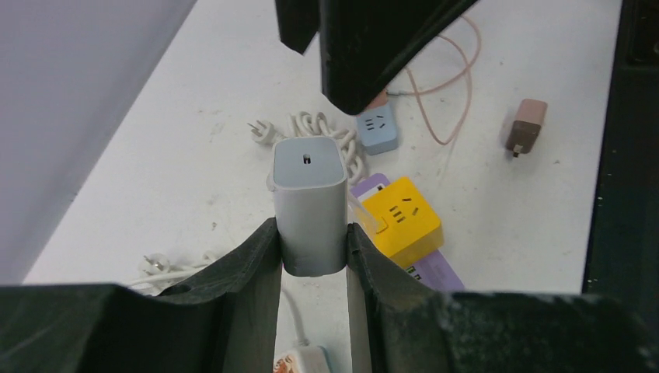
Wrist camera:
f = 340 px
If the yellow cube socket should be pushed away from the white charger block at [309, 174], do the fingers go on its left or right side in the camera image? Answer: Left.
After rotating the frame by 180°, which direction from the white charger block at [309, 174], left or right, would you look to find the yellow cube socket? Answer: Left.
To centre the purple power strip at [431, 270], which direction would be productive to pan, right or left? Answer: Right.
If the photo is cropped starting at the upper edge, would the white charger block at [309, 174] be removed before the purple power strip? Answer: Yes.
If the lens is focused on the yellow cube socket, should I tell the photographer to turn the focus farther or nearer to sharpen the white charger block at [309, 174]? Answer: Nearer.
